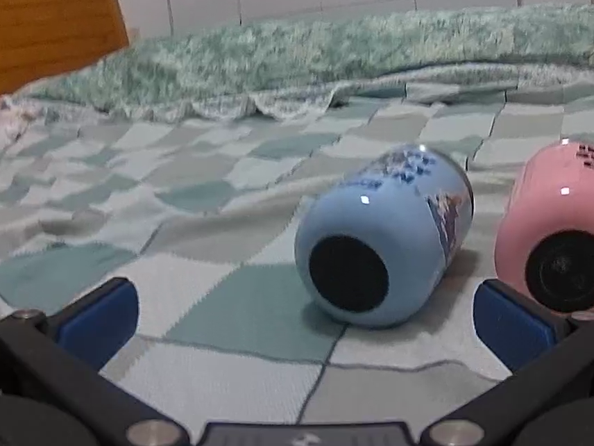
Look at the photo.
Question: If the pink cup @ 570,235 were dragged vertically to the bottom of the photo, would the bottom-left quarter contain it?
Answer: no

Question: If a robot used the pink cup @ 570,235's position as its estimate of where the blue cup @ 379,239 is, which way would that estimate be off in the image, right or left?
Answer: right

